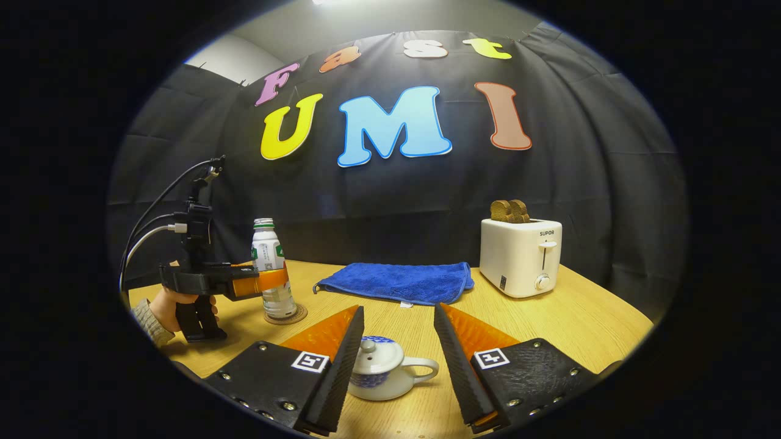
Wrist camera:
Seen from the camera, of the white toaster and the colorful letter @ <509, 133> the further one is the colorful letter.
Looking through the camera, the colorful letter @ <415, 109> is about 0.53m away.
